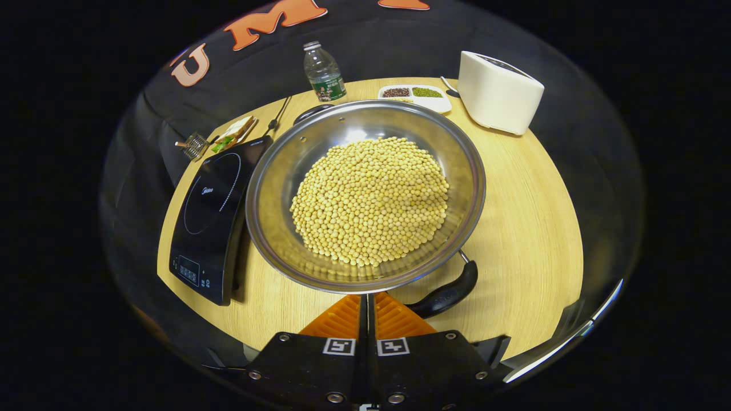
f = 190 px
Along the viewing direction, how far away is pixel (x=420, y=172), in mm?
Roughly 197 mm

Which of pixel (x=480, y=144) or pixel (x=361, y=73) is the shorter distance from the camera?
Pixel (x=480, y=144)

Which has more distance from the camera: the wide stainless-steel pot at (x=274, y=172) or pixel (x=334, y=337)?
The wide stainless-steel pot at (x=274, y=172)

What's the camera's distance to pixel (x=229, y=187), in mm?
Roughly 232 mm

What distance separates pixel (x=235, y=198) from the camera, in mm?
Roughly 219 mm

